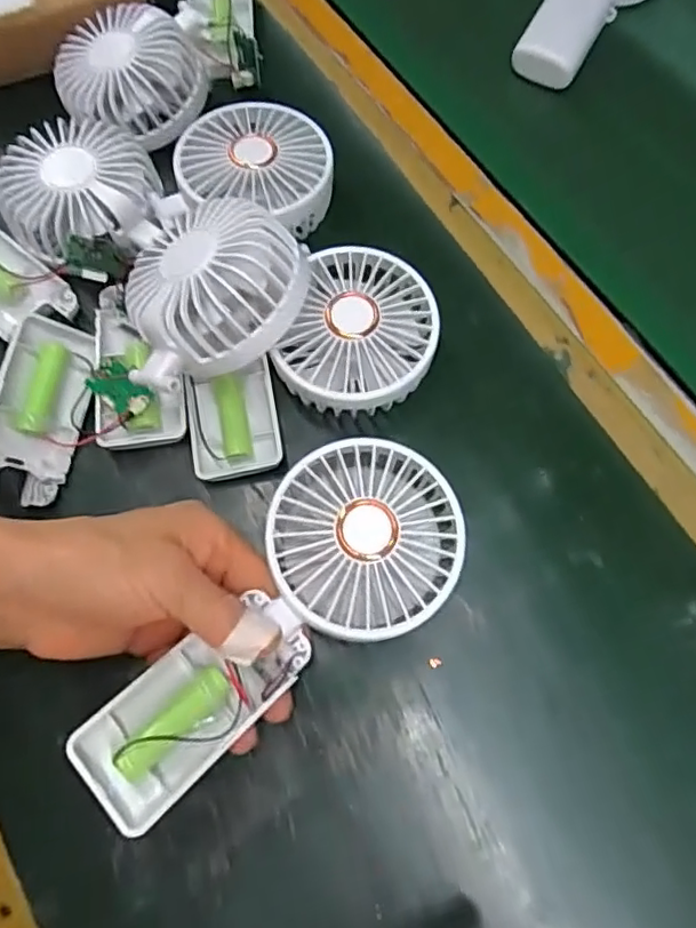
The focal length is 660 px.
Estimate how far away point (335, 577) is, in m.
0.269
